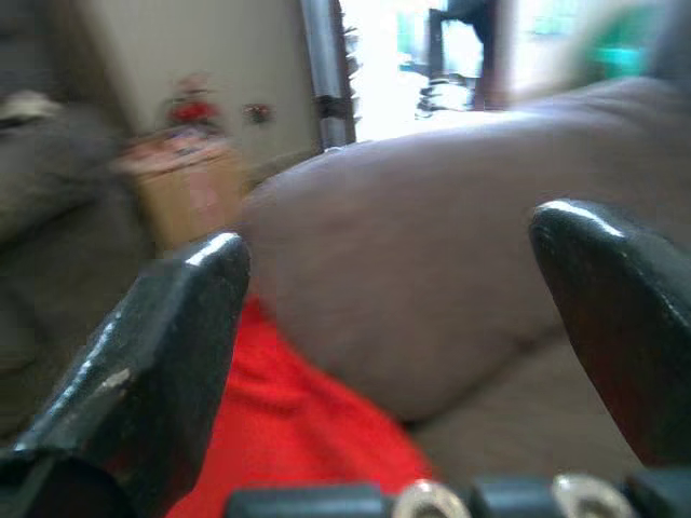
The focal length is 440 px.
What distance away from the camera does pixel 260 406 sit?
0.342 m

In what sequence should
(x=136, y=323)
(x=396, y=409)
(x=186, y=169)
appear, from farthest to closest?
(x=186, y=169) > (x=396, y=409) > (x=136, y=323)

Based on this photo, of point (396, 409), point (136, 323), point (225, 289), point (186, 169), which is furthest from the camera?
point (186, 169)

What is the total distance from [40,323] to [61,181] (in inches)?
10.47

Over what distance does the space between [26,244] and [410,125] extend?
0.720m

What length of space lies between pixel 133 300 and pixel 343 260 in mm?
270

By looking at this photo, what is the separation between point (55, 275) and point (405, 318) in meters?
0.751

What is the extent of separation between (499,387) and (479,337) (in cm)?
4.9

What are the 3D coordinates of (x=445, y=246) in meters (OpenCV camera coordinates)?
(0.081, -0.006, 0.346)

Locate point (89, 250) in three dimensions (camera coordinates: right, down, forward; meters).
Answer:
(-0.475, -0.006, 0.816)

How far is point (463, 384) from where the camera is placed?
336 mm

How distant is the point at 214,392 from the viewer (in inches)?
3.05

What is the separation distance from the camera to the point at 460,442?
1.058ft

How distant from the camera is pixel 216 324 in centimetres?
7.8

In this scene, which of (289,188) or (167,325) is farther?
(289,188)

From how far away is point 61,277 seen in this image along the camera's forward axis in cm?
80.8

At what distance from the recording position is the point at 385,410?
32.3 centimetres

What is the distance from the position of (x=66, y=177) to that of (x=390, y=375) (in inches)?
29.09

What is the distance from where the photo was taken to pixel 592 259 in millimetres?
79

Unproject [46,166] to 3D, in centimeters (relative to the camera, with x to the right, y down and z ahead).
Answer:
(-52.2, -15.4, 77.0)

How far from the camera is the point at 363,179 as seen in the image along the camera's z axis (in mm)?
381

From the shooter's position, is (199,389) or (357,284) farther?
(357,284)

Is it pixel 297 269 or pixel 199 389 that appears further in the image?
pixel 297 269
